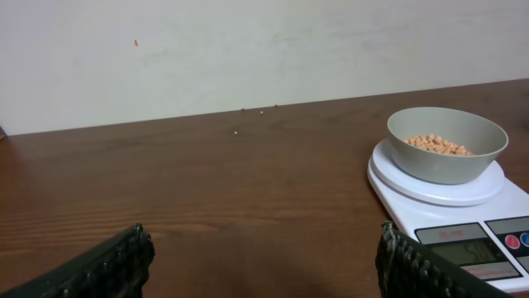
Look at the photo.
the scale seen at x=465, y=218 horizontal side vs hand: right
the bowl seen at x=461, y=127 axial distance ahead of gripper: 0.24 meters
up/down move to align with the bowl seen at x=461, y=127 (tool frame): 0.05 meters down
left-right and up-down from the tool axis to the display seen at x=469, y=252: 0.19 meters to the right; 0.12 meters down
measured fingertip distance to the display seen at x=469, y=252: 0.24 meters
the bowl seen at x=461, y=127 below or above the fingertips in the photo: above
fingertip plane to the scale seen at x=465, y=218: 0.14 meters
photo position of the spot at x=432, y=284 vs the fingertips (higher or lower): lower
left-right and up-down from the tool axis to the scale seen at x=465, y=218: 0.20 meters to the right; 0.11 meters down
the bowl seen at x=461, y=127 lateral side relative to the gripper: right
